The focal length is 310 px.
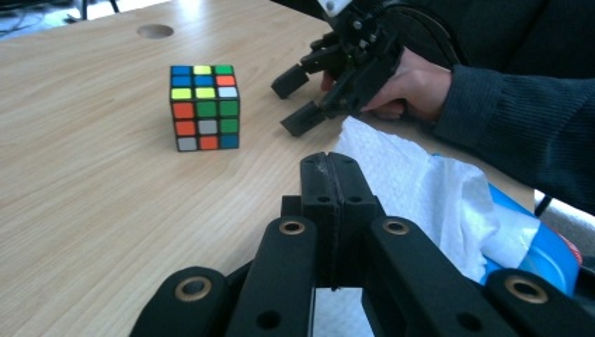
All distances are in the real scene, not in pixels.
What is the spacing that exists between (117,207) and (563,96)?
1.306 ft

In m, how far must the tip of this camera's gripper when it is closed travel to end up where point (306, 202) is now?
0.034

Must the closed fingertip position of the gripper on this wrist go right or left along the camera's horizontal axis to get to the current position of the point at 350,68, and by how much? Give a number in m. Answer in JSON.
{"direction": "right", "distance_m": 0.040}

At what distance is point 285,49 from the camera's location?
450 millimetres

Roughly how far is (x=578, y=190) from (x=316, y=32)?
0.408 m

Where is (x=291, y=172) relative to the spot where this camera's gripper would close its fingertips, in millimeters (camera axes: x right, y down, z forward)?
(-15, -5, 167)

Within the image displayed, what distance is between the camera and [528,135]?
286 mm

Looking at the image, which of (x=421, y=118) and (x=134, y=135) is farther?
(x=421, y=118)

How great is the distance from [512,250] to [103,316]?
0.763 ft

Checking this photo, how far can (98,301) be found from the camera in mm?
184

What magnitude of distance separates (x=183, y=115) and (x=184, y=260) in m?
0.116

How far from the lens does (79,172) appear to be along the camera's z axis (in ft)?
0.813

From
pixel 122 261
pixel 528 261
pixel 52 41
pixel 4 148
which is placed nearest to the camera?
pixel 528 261

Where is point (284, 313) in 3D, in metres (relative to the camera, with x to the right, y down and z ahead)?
(-0.002, 0.023, 0.049)

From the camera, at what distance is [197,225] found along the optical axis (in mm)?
229

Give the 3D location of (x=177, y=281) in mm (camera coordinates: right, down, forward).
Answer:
(-23, 21, 58)

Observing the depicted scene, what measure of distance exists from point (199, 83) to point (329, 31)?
33.8cm

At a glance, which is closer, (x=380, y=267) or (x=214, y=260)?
(x=380, y=267)

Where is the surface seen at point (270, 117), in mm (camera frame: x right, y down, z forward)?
(-30, -56, 333)

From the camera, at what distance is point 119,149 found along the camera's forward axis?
0.271 meters

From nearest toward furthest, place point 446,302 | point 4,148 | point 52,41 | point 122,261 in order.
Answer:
point 446,302, point 122,261, point 4,148, point 52,41

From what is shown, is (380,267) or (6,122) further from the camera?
(6,122)

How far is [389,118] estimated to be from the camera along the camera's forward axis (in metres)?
0.351

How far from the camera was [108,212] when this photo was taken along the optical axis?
226mm

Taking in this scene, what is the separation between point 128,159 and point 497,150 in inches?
13.95

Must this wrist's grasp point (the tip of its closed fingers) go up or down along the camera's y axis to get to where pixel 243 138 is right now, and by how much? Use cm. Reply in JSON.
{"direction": "up", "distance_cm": 3.8}

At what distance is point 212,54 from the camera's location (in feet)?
1.351
